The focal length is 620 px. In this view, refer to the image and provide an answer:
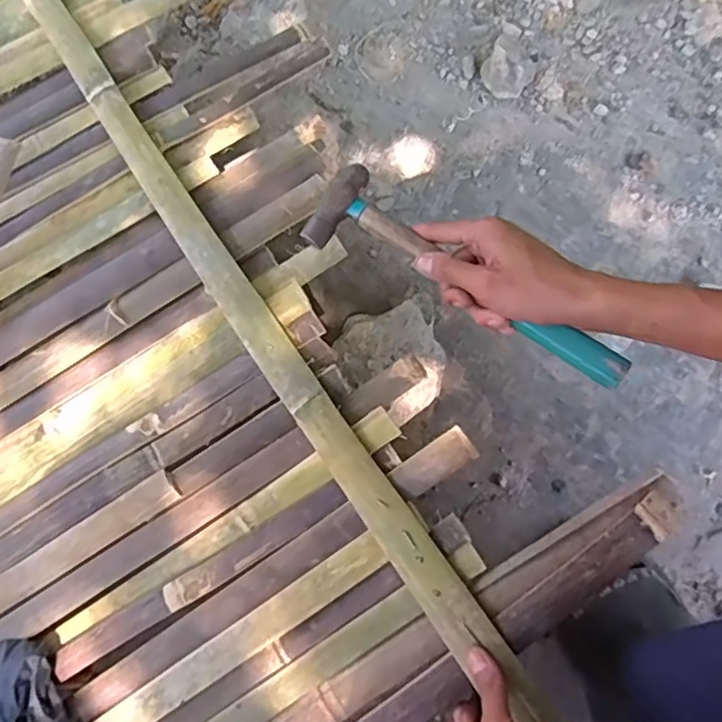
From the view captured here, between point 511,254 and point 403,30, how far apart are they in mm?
465

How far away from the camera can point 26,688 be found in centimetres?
50.3

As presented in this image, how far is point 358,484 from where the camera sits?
1.724 feet

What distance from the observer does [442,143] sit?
0.747 meters

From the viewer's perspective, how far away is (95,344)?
57.8cm

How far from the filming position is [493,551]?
0.655m

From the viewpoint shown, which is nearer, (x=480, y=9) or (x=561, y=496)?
(x=561, y=496)

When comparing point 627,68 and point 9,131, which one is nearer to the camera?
point 9,131

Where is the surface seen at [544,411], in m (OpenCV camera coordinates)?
(0.202, 0.054, 0.693)

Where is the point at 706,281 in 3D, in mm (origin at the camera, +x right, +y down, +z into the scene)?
(408, -94, 739)

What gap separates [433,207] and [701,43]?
413 millimetres

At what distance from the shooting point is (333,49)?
0.762 metres

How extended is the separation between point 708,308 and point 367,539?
0.313 m

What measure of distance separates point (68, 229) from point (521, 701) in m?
0.586

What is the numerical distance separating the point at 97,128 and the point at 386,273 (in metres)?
0.341

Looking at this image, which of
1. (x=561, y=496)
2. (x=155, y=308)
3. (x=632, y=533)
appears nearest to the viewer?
(x=632, y=533)

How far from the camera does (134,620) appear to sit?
52.8cm

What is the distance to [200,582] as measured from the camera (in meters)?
0.530

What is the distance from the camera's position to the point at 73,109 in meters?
0.625

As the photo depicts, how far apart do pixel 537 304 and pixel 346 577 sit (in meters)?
0.271

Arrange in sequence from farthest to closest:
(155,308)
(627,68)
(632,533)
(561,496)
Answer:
(627,68)
(561,496)
(155,308)
(632,533)

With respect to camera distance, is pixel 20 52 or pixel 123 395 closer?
pixel 123 395

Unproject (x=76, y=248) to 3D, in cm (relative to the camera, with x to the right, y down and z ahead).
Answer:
(-28.0, -11.1, 59.4)
